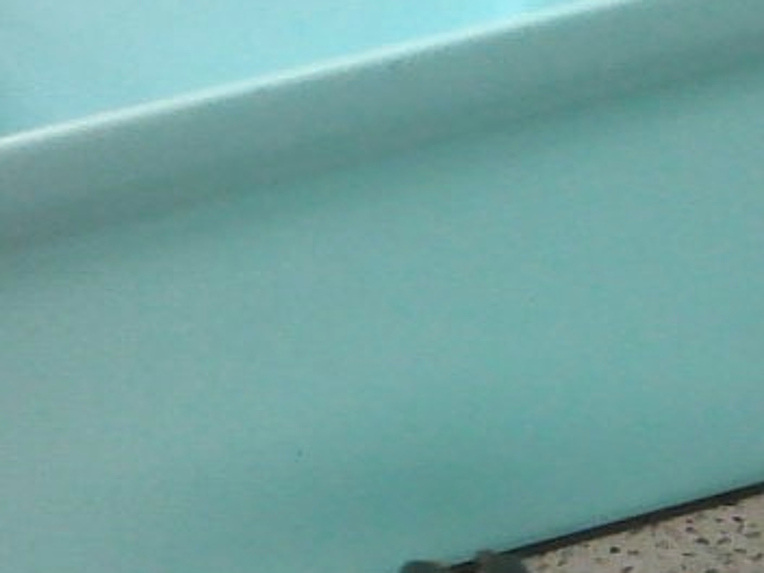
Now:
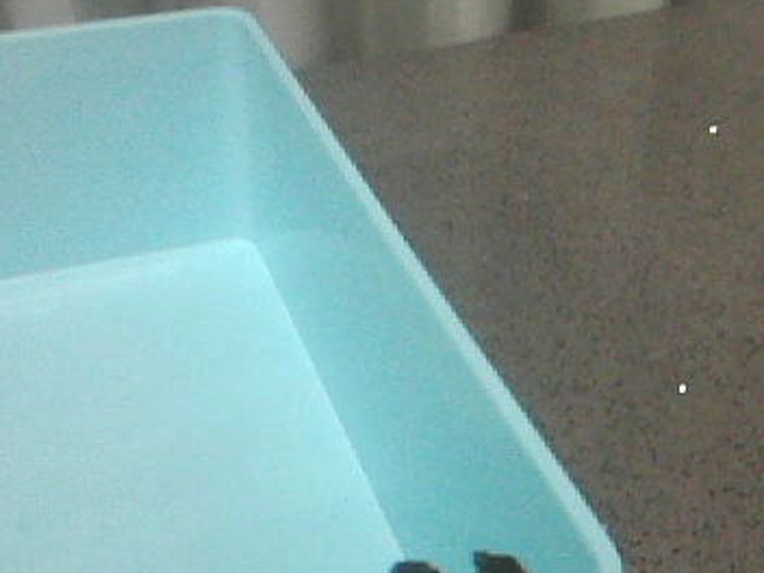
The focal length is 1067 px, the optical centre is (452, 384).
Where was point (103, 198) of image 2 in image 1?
[384, 41]
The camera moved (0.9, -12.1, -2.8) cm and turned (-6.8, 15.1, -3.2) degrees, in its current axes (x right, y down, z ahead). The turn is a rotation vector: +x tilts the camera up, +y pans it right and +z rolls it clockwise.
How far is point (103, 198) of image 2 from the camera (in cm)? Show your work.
Match in image 1: (384, 41)
Lens distortion: small
Corrected for the turn = (384, 41) rotated by (6.8, -15.1, 3.2) degrees = (105, -140)
Parallax in y = -140 - 198 = -338 px
Pixels from centre = -140 - 384 = -524 px
Depth = (focal length · move down - pixels from centre · move ahead) / parallax = (1067 · (-12.1) - (-524) · (-2.8)) / (-338) = (-12910.7 - 1467.2) / (-338) = -14377.9 / (-338) = 42.5 cm
